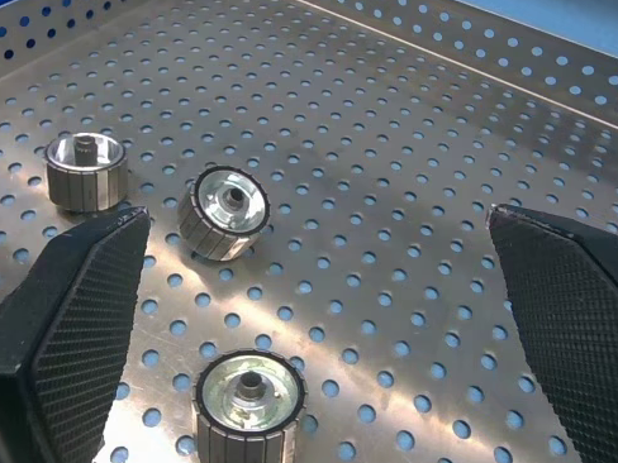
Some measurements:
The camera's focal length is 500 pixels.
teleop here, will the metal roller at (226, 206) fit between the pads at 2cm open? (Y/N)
N.
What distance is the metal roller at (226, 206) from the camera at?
Approx. 22.6cm.
